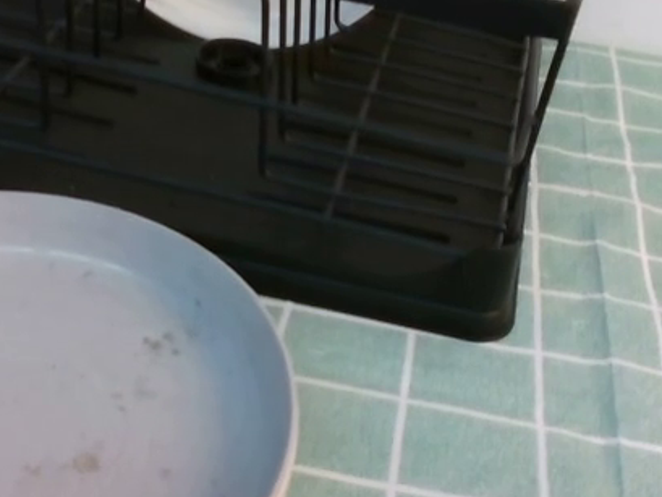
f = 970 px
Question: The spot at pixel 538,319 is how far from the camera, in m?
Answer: The depth is 0.405 meters.

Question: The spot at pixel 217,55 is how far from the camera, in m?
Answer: The depth is 0.494 meters.

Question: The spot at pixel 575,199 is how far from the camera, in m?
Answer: The depth is 0.485 meters.

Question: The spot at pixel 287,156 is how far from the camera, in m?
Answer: The depth is 0.440 meters.

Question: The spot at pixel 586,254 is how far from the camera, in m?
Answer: The depth is 0.448 meters.

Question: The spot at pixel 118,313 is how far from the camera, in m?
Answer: The depth is 0.342 meters.

